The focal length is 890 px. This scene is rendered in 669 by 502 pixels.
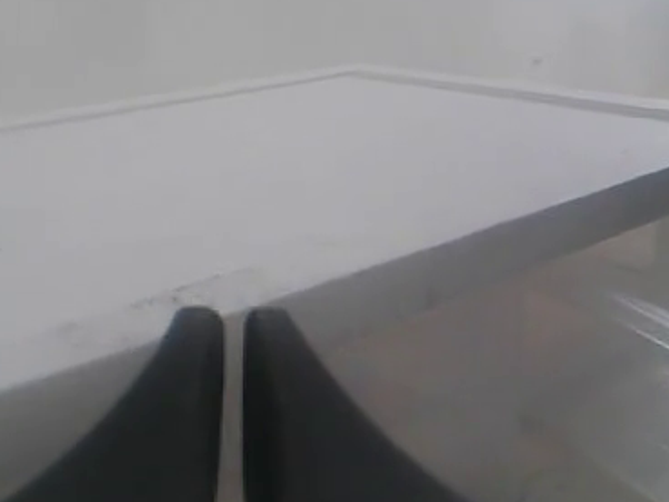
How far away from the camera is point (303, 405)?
8.8cm

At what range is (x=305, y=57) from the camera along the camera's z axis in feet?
2.693

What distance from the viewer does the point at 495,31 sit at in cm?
109.5

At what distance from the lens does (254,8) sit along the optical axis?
0.751 metres

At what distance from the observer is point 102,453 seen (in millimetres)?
79

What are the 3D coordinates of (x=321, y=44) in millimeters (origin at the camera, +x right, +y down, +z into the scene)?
(-11, -196, 835)

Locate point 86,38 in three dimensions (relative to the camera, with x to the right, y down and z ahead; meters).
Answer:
(-0.180, -0.154, 0.625)

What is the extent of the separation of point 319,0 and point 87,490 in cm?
78.8

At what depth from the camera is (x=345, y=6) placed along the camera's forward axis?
0.851 m

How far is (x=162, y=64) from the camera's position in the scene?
68.6 cm

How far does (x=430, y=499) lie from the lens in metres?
0.071

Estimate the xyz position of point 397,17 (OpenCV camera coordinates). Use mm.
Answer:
(67, -244, 924)

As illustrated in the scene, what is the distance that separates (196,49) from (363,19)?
228 mm

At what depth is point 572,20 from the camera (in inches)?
49.64
